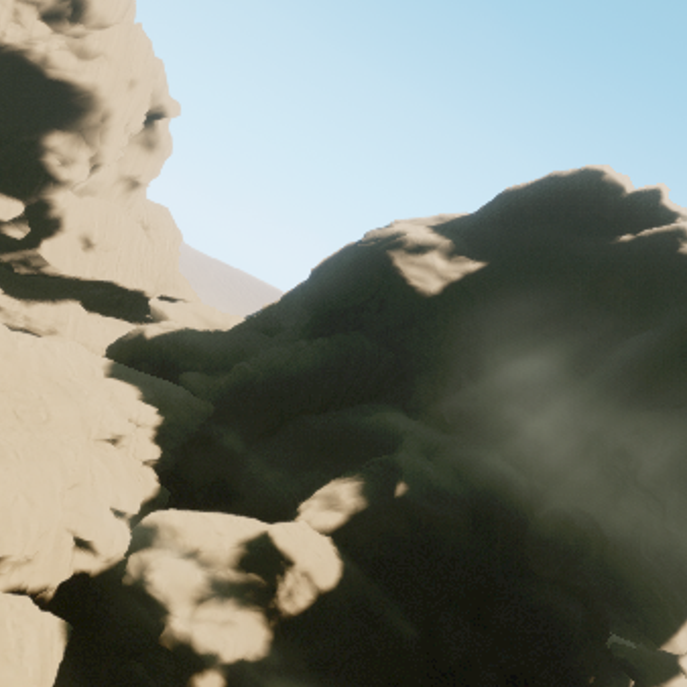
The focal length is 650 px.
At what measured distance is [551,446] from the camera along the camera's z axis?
40335 mm

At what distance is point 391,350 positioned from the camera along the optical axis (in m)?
48.1

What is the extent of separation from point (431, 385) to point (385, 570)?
1737 cm

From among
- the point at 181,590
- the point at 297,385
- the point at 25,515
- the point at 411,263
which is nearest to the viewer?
the point at 181,590

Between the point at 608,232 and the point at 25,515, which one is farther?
the point at 608,232

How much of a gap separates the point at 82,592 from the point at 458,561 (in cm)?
1937

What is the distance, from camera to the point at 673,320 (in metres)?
40.2

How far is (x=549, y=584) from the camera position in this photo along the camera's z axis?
108 ft

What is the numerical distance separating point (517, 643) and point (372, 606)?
7743 mm

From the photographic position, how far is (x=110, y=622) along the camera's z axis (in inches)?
1172

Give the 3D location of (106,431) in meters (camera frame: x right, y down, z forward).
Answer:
(-13.16, 5.29, 37.59)

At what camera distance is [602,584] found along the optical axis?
1312 inches

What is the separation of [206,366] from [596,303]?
101ft

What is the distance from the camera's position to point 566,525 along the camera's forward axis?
35744 mm

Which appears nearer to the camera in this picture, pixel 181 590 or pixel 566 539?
pixel 181 590

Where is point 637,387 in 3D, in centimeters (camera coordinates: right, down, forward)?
(1797, 279, 3831)

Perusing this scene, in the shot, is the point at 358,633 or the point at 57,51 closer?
the point at 358,633

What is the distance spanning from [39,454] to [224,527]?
10220 millimetres

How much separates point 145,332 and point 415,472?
1237 inches

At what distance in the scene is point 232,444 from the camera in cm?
4362

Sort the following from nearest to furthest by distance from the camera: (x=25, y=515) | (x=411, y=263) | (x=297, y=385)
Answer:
(x=25, y=515)
(x=297, y=385)
(x=411, y=263)

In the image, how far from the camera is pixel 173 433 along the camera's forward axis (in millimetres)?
41869

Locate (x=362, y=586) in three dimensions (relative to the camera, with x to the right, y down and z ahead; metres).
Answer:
(0.95, 11.65, 29.49)
